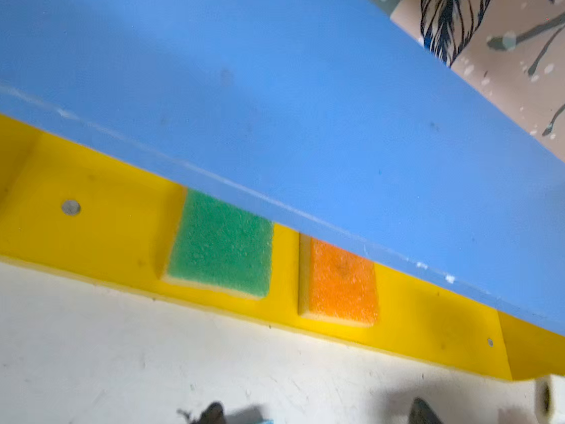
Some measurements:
Question: Looking through the back of a transparency of this image, is the green sponge at (222,245) on the right or left of the orange sponge at (336,287)?
Answer: right

Question: Of the two ends of the x-interval covering the orange sponge at (336,287) and the green sponge at (222,245), which, right or left, is set by the orange sponge at (336,287)?
Answer: right

